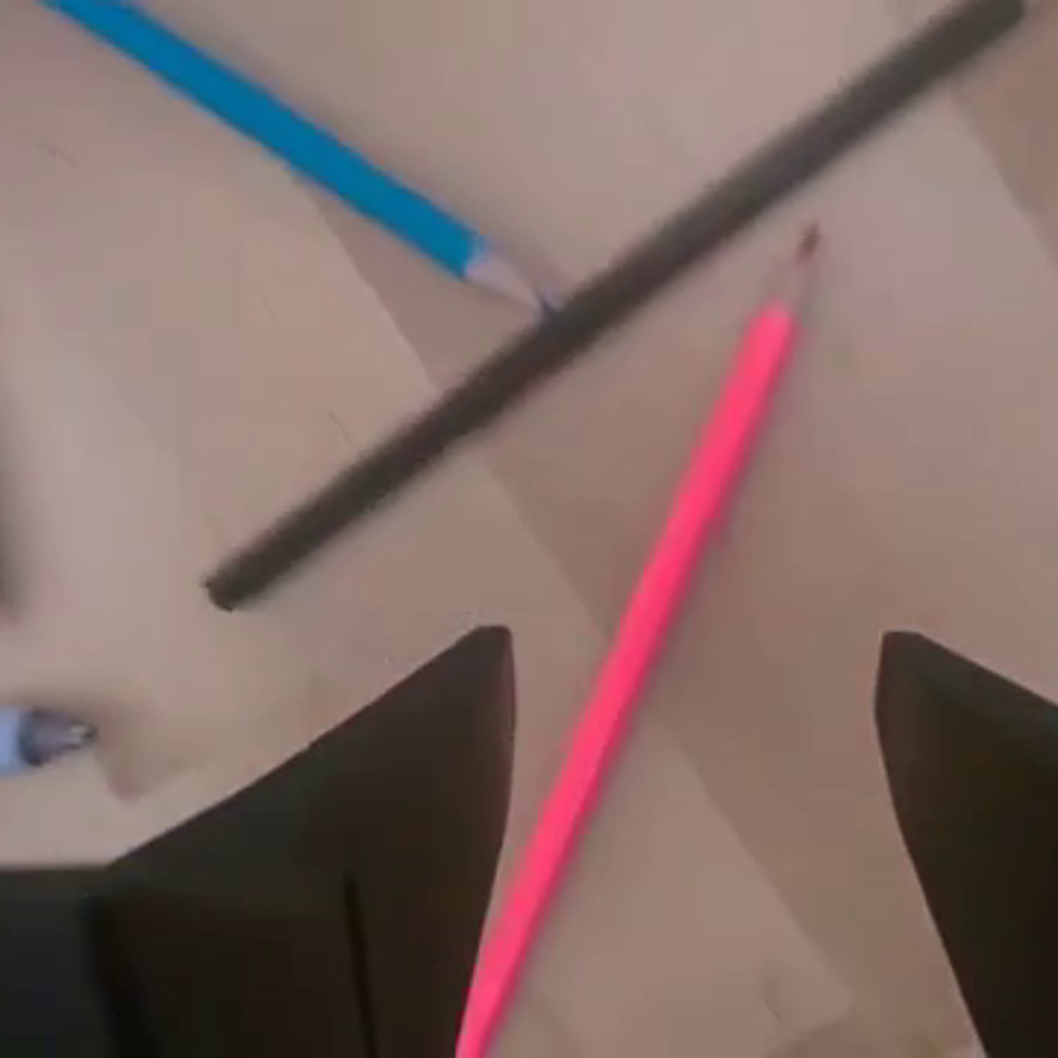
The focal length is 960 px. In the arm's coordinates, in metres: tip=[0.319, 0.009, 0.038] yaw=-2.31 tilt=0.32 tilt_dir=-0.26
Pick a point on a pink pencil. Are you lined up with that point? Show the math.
Pink pencil: at (665, 589)
Spot straight below the gripper: (730, 618)
Error right in the image ≈ -0.010 m
Error up in the image ≈ 0.005 m
Image right, in the arm's axes = (cos(yaw), sin(yaw)) = (cos(-2.31), sin(-2.31)) = (-0.674, -0.739)
Image up, in the arm's axes = (-sin(yaw), cos(yaw)) = (0.739, -0.674)
Move = error right × image right + error up × image up = -0.010 × (-0.674, -0.739) + 0.005 × (0.739, -0.674) = (0.010, 0.004) m
Target = tip + move = (0.319, 0.009) + (0.010, 0.004) = (0.329, 0.013) m
Distance to move = √(0.010² + 0.004²) = 0.011 m
Lined up (within 0.02 m)? 0.011 < 0.02, so yes
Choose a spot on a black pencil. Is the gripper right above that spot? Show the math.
Black pencil: at (621, 295)
Spot straight below the gripper: (730, 618)
Error right in the image ≈ -0.017 m
Error up in the image ≈ 0.052 m
Image right, in the arm's axes = (cos(yaw), sin(yaw)) = (cos(-2.31), sin(-2.31)) = (-0.674, -0.739)
Image up, in the arm's axes = (-sin(yaw), cos(yaw)) = (0.739, -0.674)
Move = error right × image right + error up × image up = -0.017 × (-0.674, -0.739) + 0.052 × (0.739, -0.674) = (0.050, -0.022) m
Target = tip + move = (0.319, 0.009) + (0.050, -0.022) = (0.369, -0.013) m
Distance to move = √(0.050² + (-0.022)²) = 0.055 m
Lined up (within 0.02 m)? 0.055 ≥ 0.02, so no
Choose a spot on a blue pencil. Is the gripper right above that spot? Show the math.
Blue pencil: at (283, 133)
Spot straight below the gripper: (730, 618)
Error right in the image ≈ -0.073 m
Error up in the image ≈ 0.078 m
Image right, in the arm's axes = (cos(yaw), sin(yaw)) = (cos(-2.31), sin(-2.31)) = (-0.674, -0.739)
Image up, in the arm's axes = (-sin(yaw), cos(yaw)) = (0.739, -0.674)
Move = error right × image right + error up × image up = -0.073 × (-0.674, -0.739) + 0.078 × (0.739, -0.674) = (0.107, 0.001) m
Target = tip + move = (0.319, 0.009) + (0.107, 0.001) = (0.426, 0.010) m
Distance to move = √(0.107² + 0.001²) = 0.107 m
Lined up (within 0.02 m)? 0.107 ≥ 0.02, so no
